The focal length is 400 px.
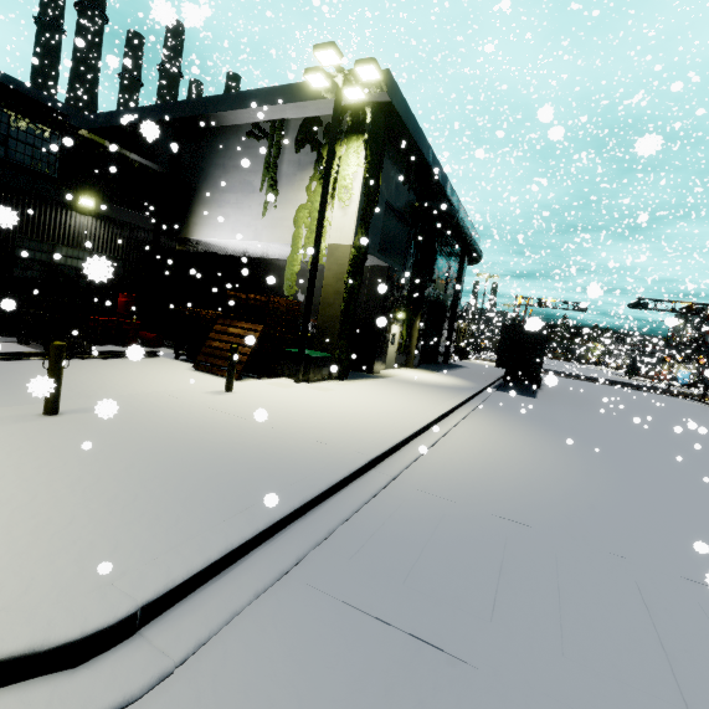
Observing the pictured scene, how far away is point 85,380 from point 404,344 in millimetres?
15948

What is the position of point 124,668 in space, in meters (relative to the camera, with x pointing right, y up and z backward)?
(-1.46, -1.99, -2.56)

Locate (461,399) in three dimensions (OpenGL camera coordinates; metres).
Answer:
(3.88, -1.59, -14.59)

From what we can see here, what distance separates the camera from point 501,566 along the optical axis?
4.54m

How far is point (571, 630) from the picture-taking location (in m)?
3.72

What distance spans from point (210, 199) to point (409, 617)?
18131 mm

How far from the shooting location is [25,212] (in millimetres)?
13038

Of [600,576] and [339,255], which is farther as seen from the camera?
[339,255]

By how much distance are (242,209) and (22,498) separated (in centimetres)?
1501

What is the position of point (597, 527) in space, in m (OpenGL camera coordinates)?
(3.62, -2.56, -6.07)

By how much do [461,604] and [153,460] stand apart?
13.3ft

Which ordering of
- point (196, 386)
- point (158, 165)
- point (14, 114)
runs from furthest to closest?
point (158, 165) → point (14, 114) → point (196, 386)

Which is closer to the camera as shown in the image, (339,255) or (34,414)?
(34,414)

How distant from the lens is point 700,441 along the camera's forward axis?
50.3ft

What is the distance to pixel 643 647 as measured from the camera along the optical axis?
12.0 ft

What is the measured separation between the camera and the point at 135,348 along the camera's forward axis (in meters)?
4.16

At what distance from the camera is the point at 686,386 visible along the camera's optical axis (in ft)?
209

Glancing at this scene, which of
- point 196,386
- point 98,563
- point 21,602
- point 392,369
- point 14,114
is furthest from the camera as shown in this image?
point 392,369

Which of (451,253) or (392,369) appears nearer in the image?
(392,369)

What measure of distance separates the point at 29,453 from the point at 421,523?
498 cm

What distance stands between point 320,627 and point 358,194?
1325cm

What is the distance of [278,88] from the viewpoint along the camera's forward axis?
1468 cm

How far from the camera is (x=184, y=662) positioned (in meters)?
2.75
